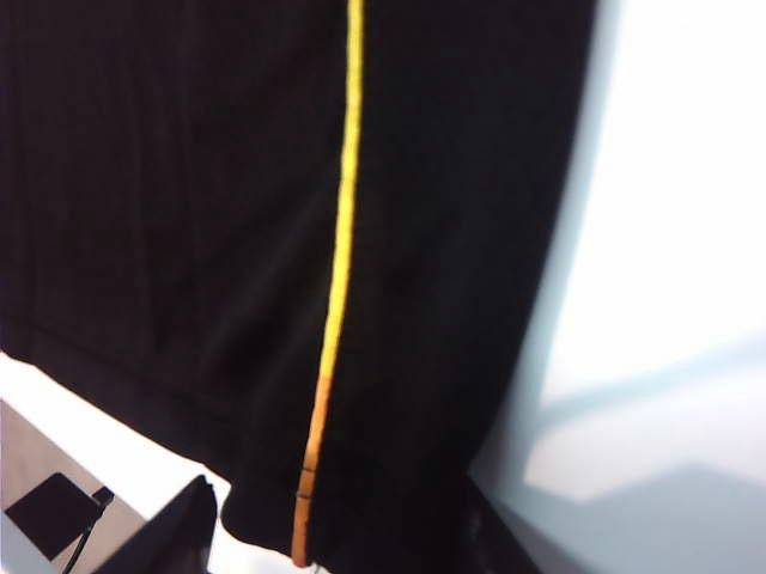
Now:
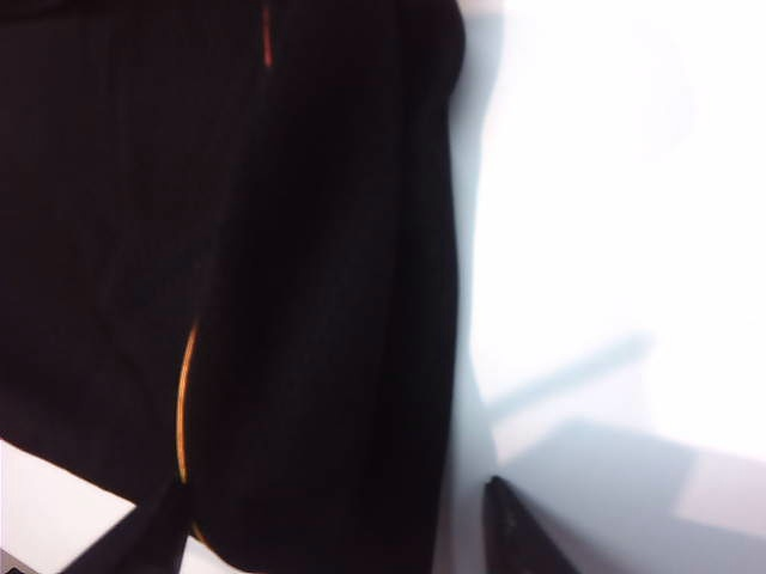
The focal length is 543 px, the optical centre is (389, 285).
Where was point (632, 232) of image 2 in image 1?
out of view
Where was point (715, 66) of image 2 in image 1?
out of view
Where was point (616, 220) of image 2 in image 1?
out of view
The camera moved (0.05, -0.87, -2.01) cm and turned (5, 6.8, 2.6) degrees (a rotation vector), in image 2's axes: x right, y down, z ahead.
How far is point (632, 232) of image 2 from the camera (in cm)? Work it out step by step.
Same point in image 1: out of view, so can't triangulate
Depth by eye ≈ 9.2 cm
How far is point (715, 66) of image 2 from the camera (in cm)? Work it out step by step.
Same point in image 1: out of view, so can't triangulate
Depth by eye ≈ 8.4 cm
